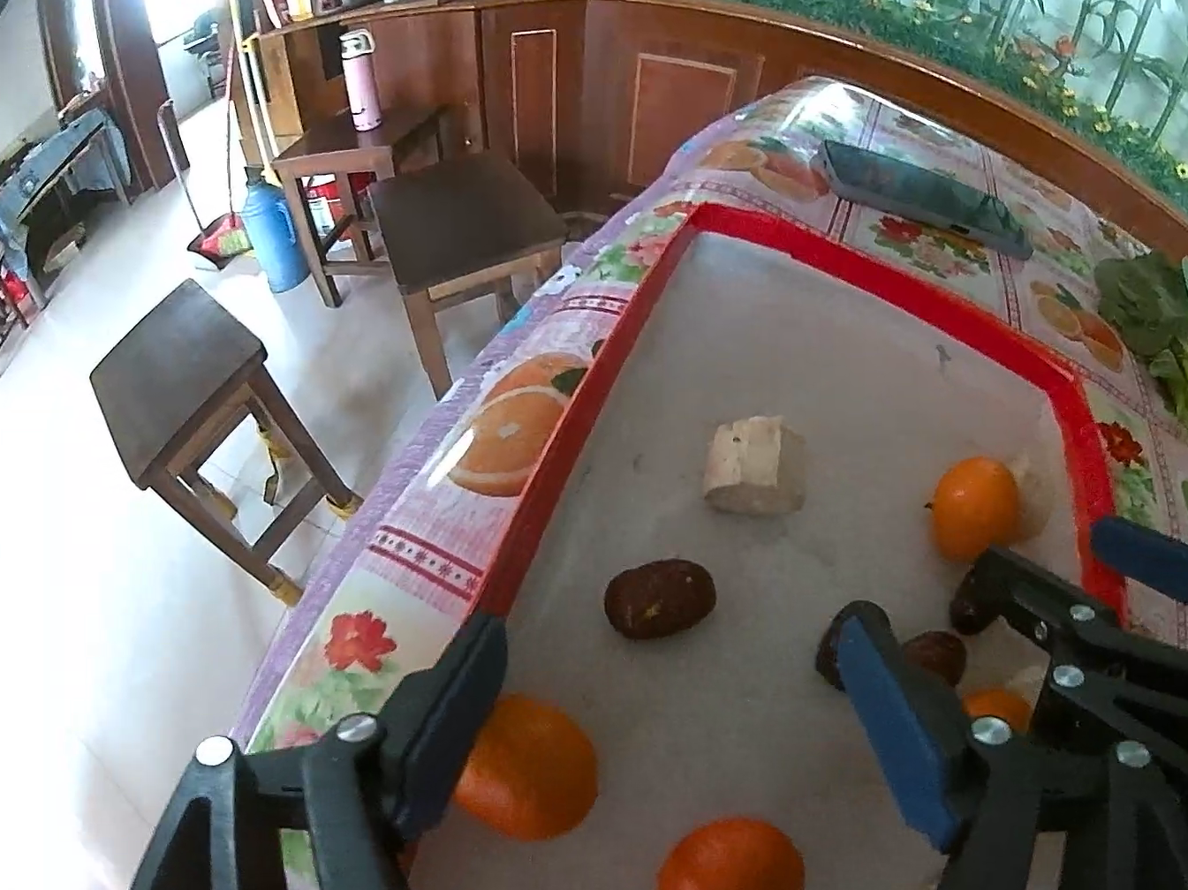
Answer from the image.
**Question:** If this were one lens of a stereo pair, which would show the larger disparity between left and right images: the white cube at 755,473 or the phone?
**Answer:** The white cube.

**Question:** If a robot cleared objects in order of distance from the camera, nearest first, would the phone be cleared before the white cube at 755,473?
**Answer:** No.

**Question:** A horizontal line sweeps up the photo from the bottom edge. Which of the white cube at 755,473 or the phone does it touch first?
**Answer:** The white cube.

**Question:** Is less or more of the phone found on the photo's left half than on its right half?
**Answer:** Less.

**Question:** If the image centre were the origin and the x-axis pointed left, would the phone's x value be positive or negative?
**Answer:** Negative.

